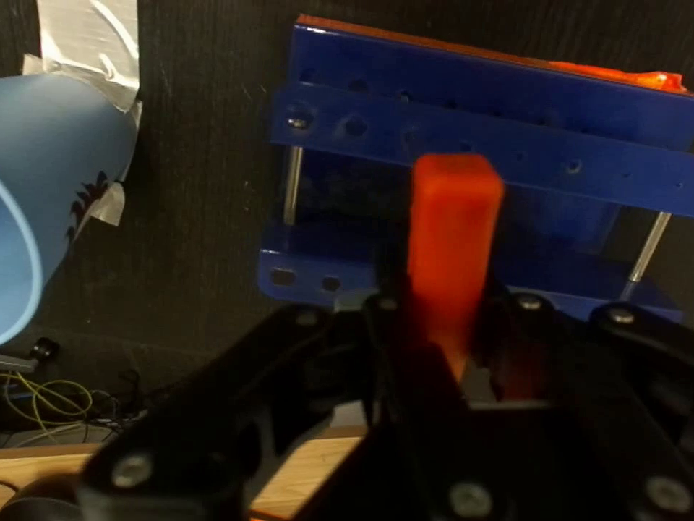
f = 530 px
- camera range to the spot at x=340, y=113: 19.1 cm
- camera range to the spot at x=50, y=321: 35.0 cm
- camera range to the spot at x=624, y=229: 29.3 cm
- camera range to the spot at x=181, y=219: 30.8 cm
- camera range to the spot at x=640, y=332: 11.4 cm
